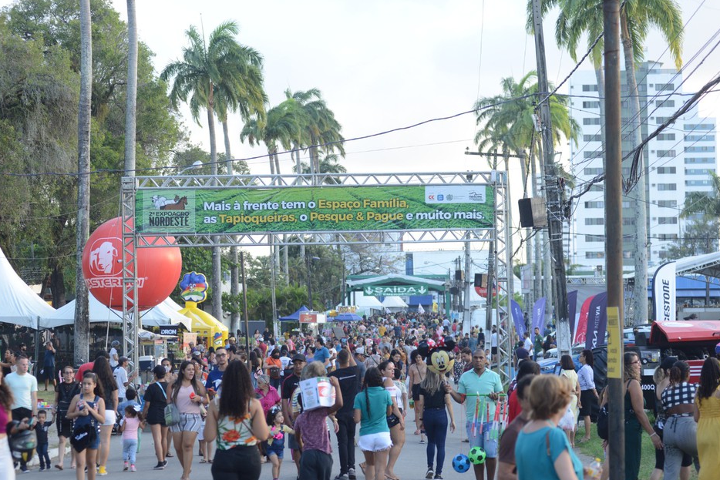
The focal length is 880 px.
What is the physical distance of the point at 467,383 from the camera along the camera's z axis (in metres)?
11.0

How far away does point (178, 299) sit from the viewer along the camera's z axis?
47027 millimetres

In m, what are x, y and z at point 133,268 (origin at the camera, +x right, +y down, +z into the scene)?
(-5.84, 0.74, 22.62)

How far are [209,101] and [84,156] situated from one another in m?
20.4

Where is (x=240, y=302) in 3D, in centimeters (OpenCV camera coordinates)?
(-707, 371, 5209)

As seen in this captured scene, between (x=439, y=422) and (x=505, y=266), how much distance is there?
12348 millimetres

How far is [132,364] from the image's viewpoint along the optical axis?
22.1 m

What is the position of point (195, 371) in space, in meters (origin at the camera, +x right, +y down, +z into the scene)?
(-2.53, 2.03, 13.49)

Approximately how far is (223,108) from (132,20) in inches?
649

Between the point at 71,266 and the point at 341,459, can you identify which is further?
the point at 71,266

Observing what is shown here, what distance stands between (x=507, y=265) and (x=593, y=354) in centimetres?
592

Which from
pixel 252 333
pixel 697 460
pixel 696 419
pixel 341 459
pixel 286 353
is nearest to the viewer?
pixel 696 419

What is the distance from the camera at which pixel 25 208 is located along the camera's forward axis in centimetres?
3355

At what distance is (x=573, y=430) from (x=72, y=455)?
7.44m

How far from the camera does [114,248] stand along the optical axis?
2324cm

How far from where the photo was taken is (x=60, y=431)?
13219mm

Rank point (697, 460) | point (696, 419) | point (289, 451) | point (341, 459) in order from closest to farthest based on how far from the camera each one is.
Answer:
point (696, 419) < point (697, 460) < point (341, 459) < point (289, 451)

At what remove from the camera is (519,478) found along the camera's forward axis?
5022 mm

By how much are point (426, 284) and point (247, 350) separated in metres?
49.1

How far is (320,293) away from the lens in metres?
79.6

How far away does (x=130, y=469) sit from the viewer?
45.0ft

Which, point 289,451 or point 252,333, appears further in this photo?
point 252,333

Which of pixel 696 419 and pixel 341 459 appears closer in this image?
pixel 696 419
